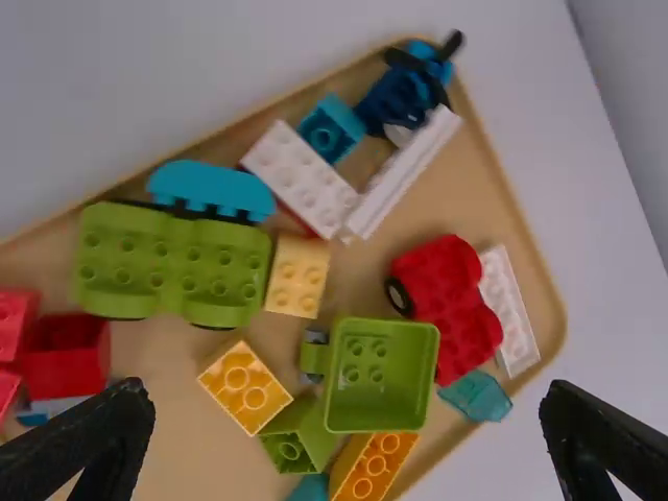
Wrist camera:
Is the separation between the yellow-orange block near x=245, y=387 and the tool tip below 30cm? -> yes
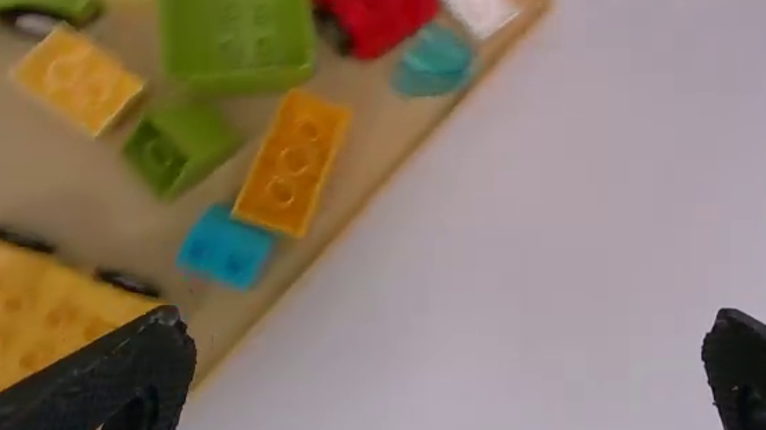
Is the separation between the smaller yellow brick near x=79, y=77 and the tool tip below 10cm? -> no
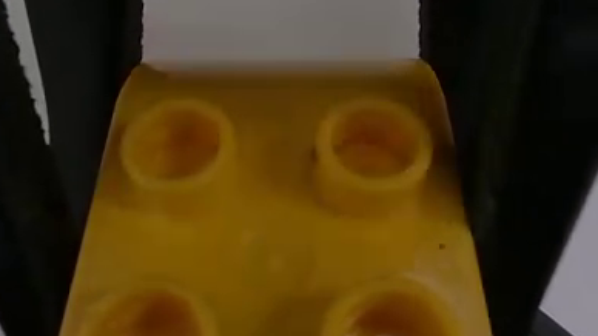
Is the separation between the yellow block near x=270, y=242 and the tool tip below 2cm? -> no
